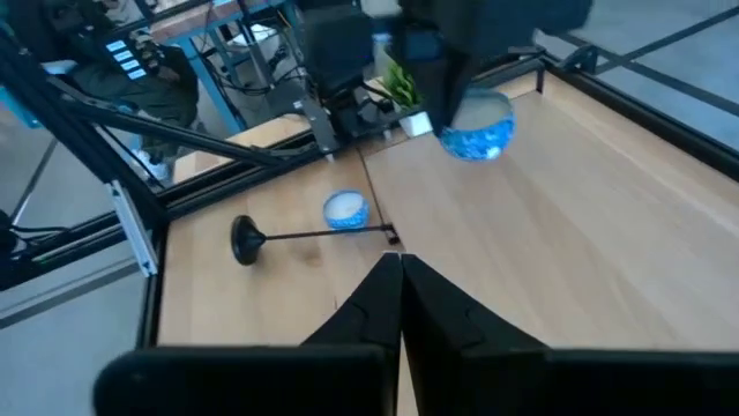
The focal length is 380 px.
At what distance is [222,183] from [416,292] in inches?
24.68

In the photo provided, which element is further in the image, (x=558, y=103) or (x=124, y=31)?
(x=124, y=31)

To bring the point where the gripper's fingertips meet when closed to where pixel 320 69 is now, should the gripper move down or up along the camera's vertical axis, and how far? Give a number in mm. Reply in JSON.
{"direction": "up", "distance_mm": 100}

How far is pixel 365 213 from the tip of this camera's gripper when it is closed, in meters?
0.400

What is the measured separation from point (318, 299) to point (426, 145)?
0.749 feet

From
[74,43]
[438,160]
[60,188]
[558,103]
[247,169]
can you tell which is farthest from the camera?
[60,188]

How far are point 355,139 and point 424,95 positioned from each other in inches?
14.39

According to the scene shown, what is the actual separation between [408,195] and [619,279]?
0.169 meters

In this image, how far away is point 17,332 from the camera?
1724 mm

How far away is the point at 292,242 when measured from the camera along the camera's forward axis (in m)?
0.536

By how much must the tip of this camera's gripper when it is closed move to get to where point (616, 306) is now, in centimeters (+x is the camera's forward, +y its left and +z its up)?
(12.0, -14.2, -4.4)

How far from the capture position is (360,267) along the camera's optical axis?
1.563 feet

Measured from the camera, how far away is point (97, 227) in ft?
2.110

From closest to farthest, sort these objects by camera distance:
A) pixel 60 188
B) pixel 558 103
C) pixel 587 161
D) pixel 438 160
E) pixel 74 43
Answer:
pixel 587 161 → pixel 438 160 → pixel 558 103 → pixel 74 43 → pixel 60 188

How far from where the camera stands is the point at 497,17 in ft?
0.641

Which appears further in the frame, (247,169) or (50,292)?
(50,292)

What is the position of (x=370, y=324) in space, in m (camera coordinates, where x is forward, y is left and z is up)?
(0.065, 0.000, -0.021)

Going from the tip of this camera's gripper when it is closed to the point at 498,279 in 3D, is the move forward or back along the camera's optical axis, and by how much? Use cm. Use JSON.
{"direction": "forward", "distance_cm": 15.2}

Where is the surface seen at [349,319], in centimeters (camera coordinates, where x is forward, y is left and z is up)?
(6.7, 0.3, -2.0)

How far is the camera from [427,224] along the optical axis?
1.016 feet

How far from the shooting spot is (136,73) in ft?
5.506

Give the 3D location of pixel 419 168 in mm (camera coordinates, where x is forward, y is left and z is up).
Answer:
(359, -49, 36)

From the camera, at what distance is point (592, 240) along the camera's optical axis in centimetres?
26.3

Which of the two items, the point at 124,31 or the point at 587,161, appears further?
the point at 124,31

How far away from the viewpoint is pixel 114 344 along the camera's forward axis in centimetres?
153.3

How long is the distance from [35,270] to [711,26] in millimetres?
2996

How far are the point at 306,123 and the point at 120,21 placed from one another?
56.23 inches
